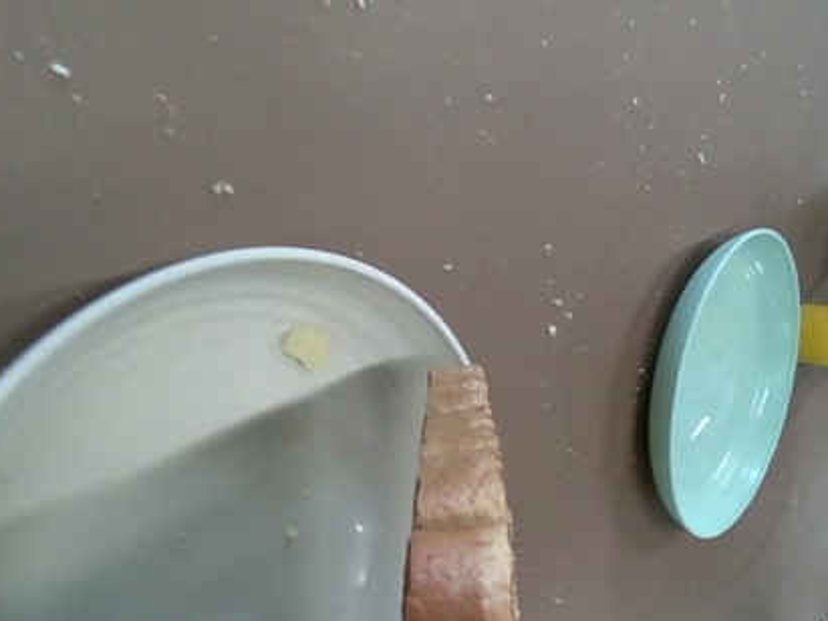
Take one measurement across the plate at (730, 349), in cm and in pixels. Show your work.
True size ~ 18.9 cm
Edges: (689, 530), (756, 231)
Apparent size = sqrt((756 - 689)**2 + (530 - 231)**2) = 306 px
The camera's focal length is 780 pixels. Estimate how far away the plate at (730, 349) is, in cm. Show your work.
Depth = focal length * true size / apparent size = 780 * 18.9 / 306 = 48.2 cm
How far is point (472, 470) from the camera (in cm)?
15.0
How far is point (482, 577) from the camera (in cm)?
11.5
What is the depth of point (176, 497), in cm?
21.2
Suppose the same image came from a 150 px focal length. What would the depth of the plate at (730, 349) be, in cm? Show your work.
Depth = focal length * true size / apparent size = 150 * 18.9 / 306 = 9.3 cm
